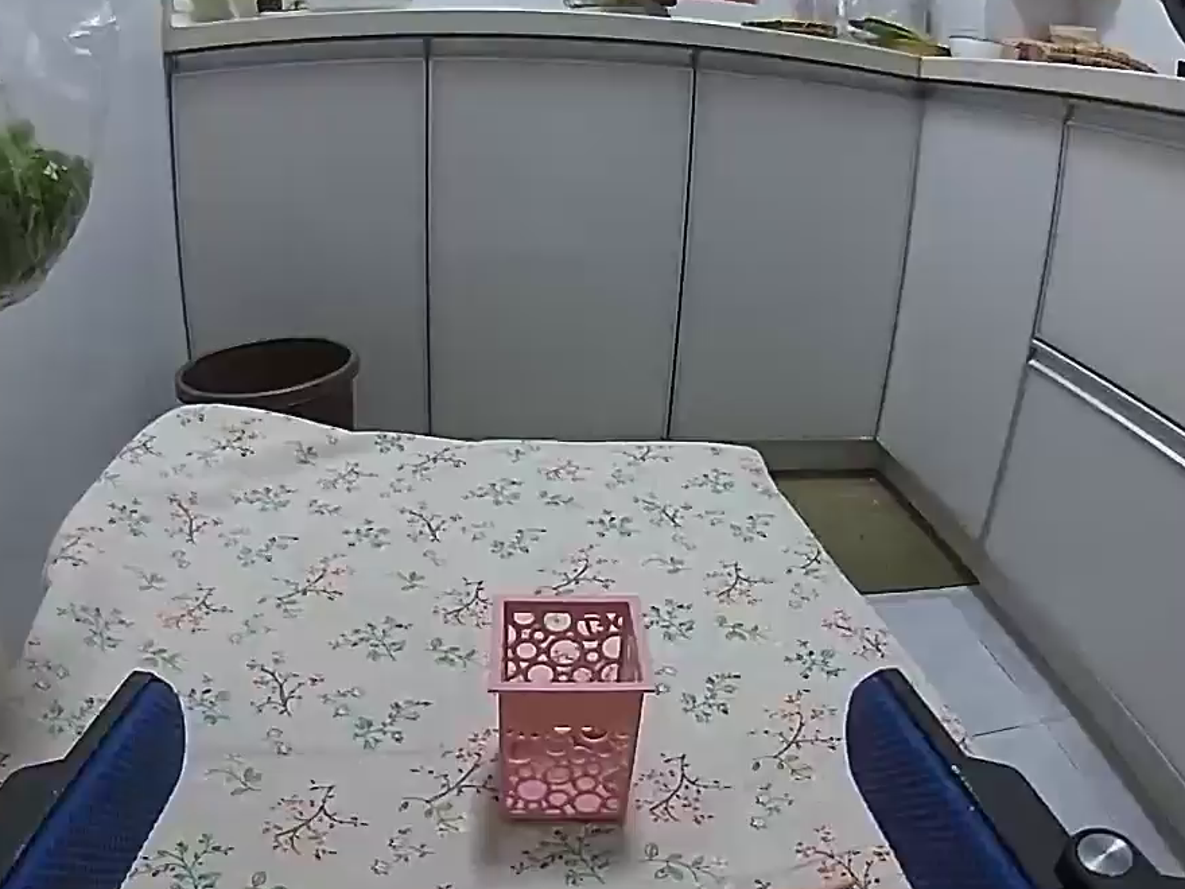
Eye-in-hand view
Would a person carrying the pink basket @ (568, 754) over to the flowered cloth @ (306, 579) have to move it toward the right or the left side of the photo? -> left
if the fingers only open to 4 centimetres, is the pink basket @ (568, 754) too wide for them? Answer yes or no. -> yes
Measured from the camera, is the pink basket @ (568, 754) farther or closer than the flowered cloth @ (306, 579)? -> closer
